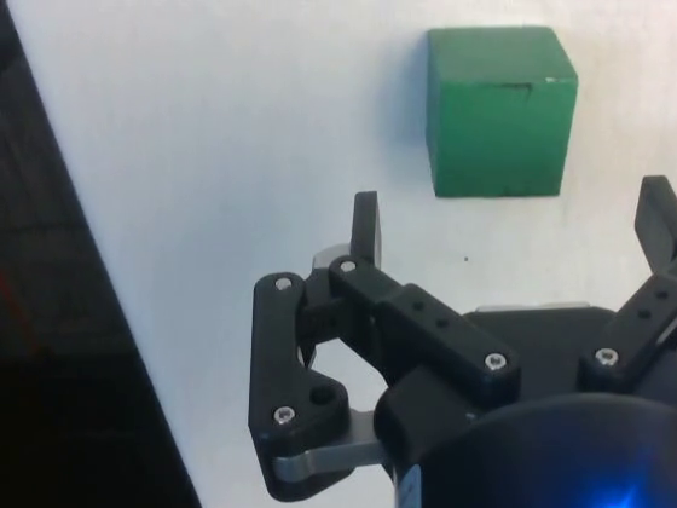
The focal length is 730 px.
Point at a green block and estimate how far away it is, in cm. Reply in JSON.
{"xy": [496, 111], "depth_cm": 26.3}
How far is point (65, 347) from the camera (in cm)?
144.7
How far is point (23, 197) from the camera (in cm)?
123.3
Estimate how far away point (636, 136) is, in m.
0.329
